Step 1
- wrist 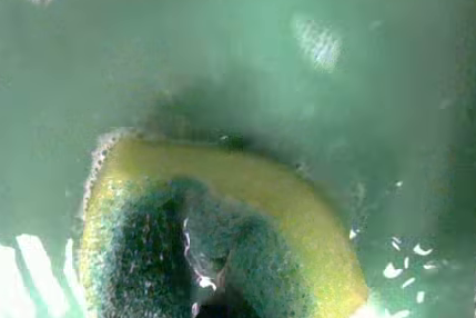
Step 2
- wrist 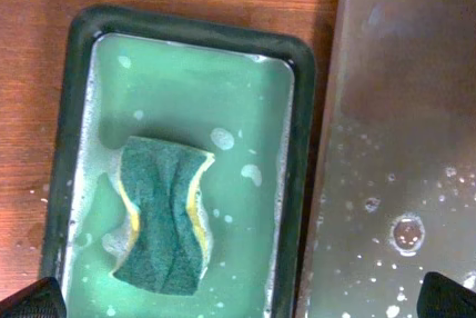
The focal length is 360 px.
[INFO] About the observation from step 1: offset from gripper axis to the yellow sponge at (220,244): 0 centimeters to the left, then 2 centimeters up
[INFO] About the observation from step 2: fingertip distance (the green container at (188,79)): 24 centimeters
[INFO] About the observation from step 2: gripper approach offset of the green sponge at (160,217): 16 centimeters
